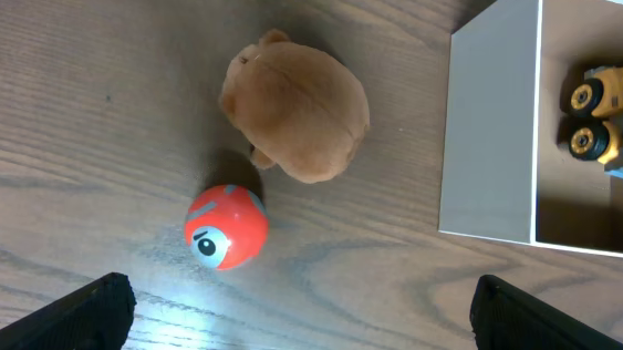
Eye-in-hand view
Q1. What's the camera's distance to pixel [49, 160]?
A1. 26.0 centimetres

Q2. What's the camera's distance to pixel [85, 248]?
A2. 26.1 centimetres

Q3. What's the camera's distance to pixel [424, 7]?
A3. 33.8 centimetres

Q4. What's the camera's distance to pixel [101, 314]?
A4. 8.2 centimetres

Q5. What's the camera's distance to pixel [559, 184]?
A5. 35.2 centimetres

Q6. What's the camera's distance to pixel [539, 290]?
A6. 34.2 centimetres

